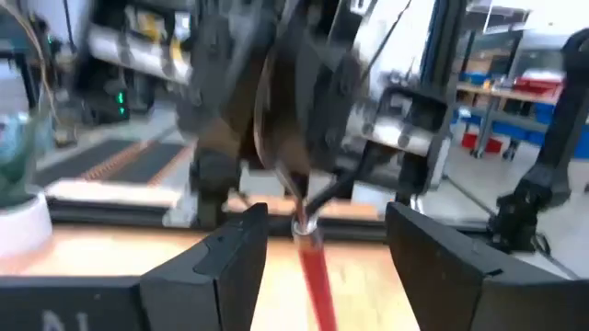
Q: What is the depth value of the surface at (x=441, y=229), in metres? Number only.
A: 0.081
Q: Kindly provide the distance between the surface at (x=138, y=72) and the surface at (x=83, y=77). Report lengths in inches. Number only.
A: 1.1
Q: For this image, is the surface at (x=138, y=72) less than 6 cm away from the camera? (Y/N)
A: N
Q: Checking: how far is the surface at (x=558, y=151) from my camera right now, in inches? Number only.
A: 20.0
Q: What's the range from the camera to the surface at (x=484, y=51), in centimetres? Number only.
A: 482.6
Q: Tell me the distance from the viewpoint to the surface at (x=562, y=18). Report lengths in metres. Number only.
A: 4.196
